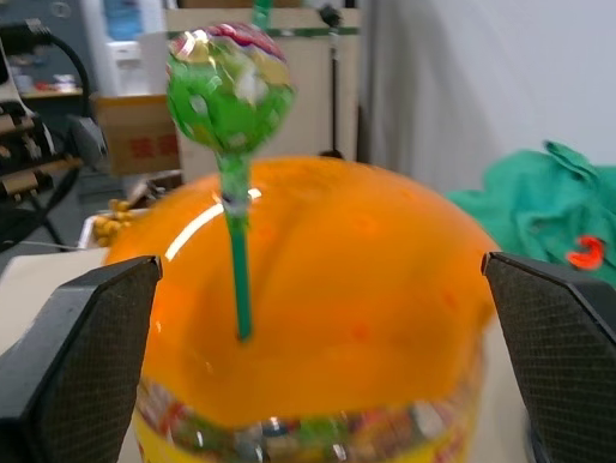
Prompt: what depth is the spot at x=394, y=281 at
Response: The estimated depth of the spot at x=394, y=281 from the camera is 0.131 meters.

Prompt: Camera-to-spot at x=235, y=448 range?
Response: The spot at x=235, y=448 is at a depth of 0.127 meters.

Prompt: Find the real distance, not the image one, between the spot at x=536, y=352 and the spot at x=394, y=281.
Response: The spot at x=536, y=352 and the spot at x=394, y=281 are 0.053 meters apart.

